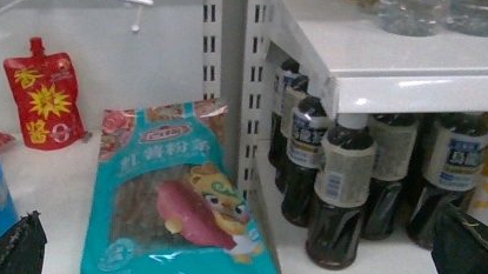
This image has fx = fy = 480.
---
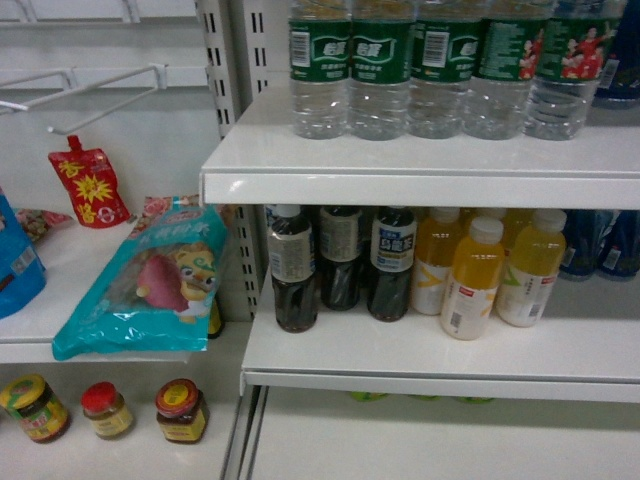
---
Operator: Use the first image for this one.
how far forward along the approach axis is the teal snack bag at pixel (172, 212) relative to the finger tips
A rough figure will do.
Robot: The teal snack bag at pixel (172, 212): 34 cm.
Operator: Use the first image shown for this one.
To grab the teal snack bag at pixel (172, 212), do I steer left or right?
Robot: Left!
